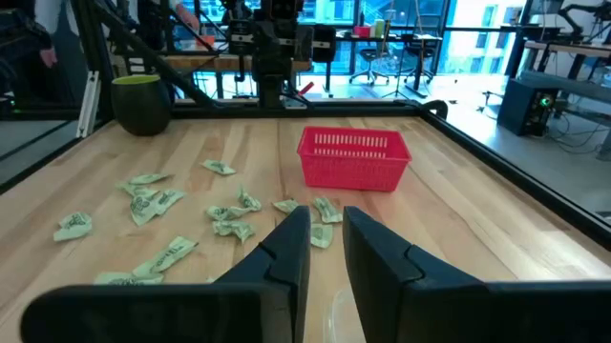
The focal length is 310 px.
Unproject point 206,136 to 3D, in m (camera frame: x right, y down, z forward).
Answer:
(-0.193, -0.067, 0.620)

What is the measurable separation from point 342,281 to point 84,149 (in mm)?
523

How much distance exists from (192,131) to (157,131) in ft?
0.221

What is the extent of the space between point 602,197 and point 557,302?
2.817 metres

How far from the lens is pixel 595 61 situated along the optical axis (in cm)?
307.1

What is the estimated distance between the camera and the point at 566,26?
10.657 ft

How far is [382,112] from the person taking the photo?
75.7 cm

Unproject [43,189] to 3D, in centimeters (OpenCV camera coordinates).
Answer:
(-35.9, 2.6, 42.5)

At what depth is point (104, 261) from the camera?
0.306 metres

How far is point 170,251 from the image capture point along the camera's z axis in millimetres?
314

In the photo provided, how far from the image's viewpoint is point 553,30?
10.786 feet

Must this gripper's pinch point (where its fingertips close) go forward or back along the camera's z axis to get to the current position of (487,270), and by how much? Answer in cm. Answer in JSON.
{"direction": "forward", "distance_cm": 19.5}

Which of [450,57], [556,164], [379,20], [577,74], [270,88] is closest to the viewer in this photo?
[270,88]

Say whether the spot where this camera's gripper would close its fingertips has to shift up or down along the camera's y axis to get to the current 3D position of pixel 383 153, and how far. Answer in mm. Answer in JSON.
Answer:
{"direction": "up", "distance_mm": 45}

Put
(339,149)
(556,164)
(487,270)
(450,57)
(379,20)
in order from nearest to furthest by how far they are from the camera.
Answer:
1. (487,270)
2. (339,149)
3. (556,164)
4. (379,20)
5. (450,57)

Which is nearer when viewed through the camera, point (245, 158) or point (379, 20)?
point (245, 158)

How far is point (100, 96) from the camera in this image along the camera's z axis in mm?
667

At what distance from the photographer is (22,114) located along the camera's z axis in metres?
0.697

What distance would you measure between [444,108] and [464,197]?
1.304 ft

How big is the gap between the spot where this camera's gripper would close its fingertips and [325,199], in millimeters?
290

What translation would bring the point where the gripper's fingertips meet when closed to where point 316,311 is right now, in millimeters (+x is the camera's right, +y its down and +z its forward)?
(0, 100, 151)

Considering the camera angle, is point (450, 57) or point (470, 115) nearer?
point (470, 115)

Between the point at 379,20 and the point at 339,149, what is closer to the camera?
the point at 339,149

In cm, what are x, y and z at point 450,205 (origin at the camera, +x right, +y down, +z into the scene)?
(19.4, 4.7, 41.0)

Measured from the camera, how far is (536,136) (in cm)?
307.2

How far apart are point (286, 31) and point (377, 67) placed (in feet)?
13.203

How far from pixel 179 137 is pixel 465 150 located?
0.550m
